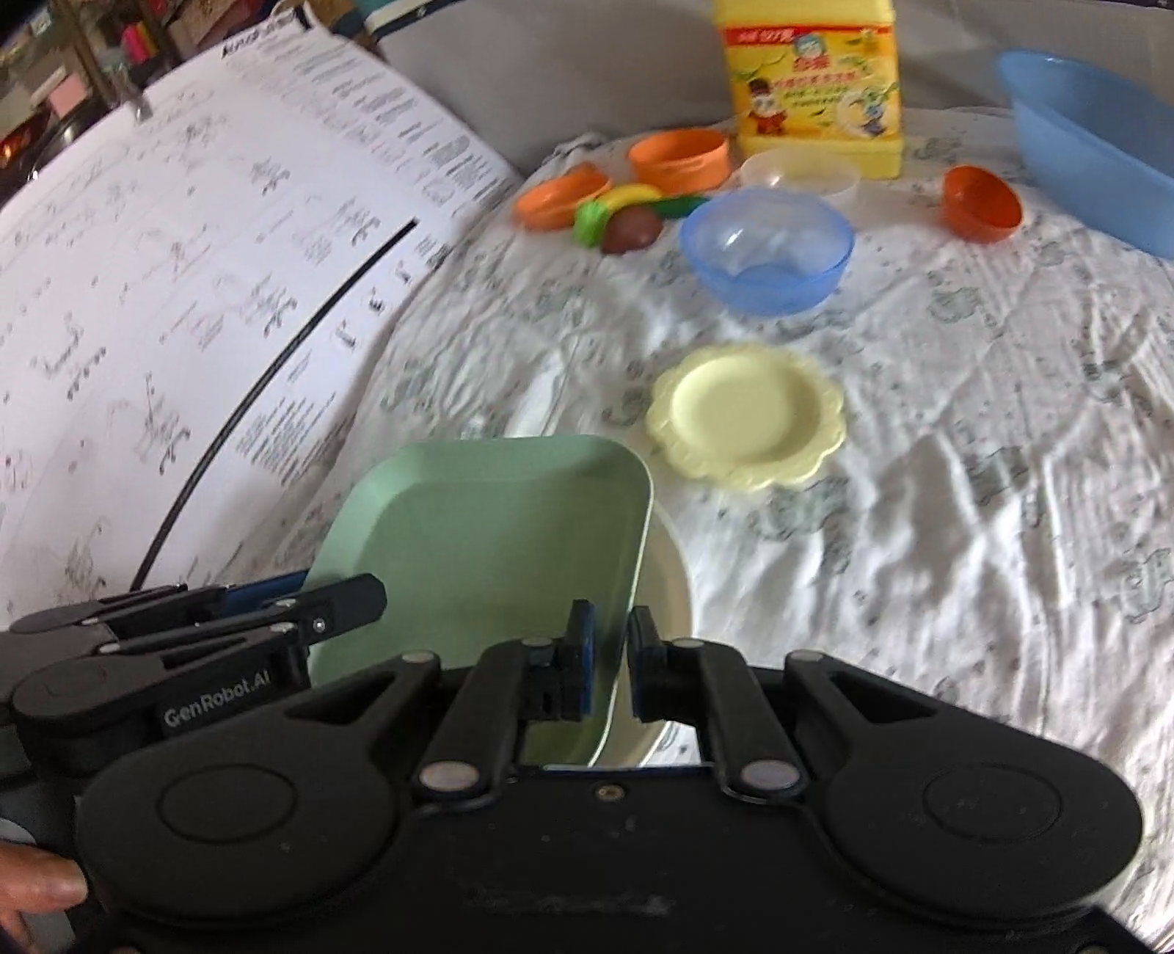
<question>Can you estimate how wide the scalloped yellow plate at pixel <748, 414> actually is?</question>
<answer>Roughly 9.9cm.</answer>
<question>Which is the far one, the scalloped yellow plate at pixel <748, 414> or the wrinkled white cloth at pixel <954, 514>?</question>
<answer>The scalloped yellow plate.</answer>
<question>i need the depth for the small orange cup at pixel <980, 201></question>
<answer>Roughly 29.5cm.</answer>
